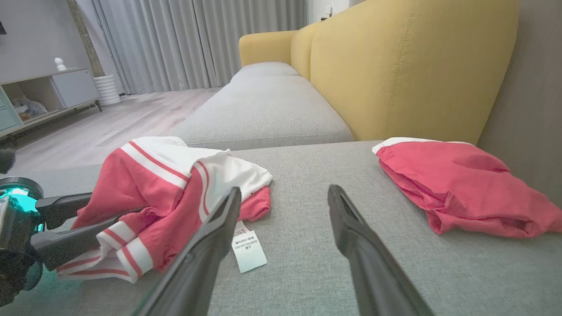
Is the spot at <61, 214> nearer the camera than the spot at <269, 143> is?
Yep
Check whether the distance from the camera to the spot at <268, 258> exceeds 9.8 centimeters.
Yep
Which is closer to the camera if you compare the spot at <226, 139> and the spot at <127, 287>? Answer in a sentence.
The nearer to the camera, of the spot at <226, 139> and the spot at <127, 287>, is the spot at <127, 287>.
